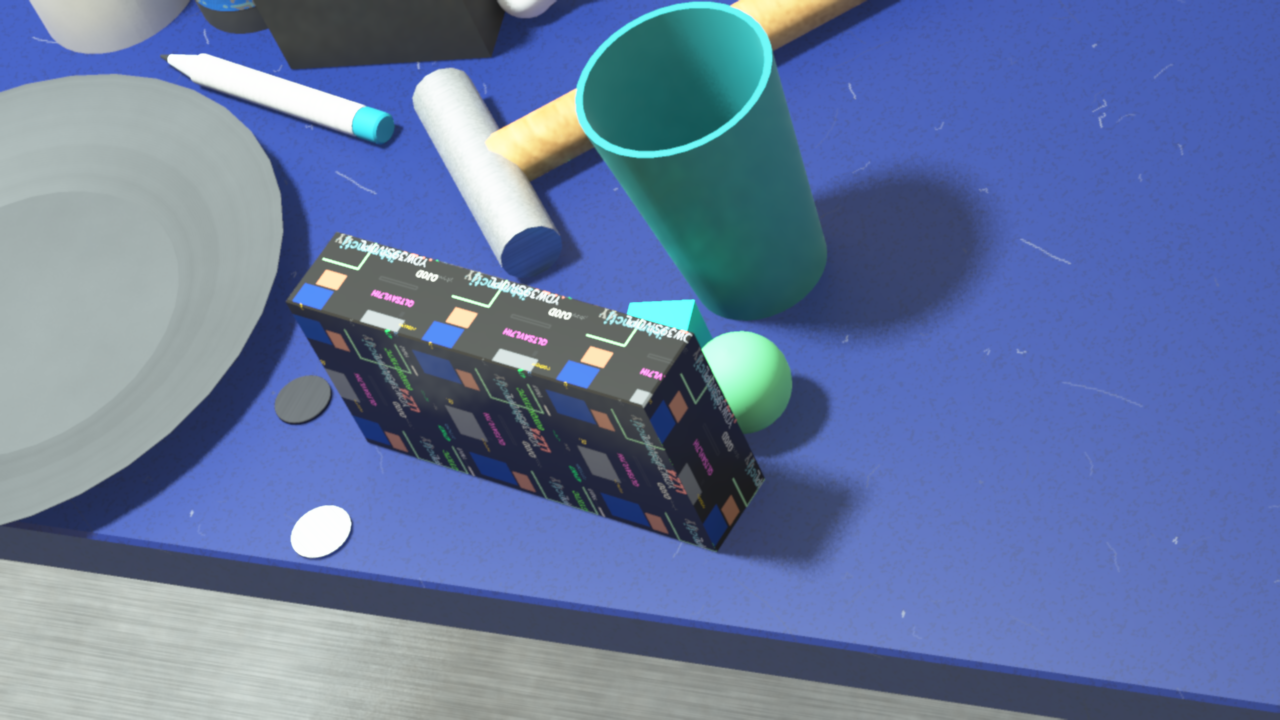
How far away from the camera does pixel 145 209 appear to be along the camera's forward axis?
202.1 centimetres

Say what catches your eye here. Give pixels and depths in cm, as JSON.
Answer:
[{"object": "coin", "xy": [303, 400], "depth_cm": 192.1}, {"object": "cup", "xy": [722, 180], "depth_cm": 179.9}]

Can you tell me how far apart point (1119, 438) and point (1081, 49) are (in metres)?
0.206

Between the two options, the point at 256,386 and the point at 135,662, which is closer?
the point at 256,386

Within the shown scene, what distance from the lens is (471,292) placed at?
5.910 ft

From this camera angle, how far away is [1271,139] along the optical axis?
184.5 centimetres

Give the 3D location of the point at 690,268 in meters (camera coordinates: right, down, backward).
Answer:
(0.020, -0.036, -1.852)

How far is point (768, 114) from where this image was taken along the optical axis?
179.8cm

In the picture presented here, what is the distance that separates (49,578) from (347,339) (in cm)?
111.5

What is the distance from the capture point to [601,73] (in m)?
1.832

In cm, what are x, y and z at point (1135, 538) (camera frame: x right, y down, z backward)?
(18.3, 6.6, -174.2)

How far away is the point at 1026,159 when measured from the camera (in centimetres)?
188.0

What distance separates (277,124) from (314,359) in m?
0.142

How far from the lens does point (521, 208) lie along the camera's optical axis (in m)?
1.917

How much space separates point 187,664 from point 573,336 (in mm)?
1099

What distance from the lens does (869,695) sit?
2.644 metres

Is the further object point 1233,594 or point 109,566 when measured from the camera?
point 109,566

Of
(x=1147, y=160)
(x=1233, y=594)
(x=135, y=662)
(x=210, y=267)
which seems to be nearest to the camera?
(x=1233, y=594)
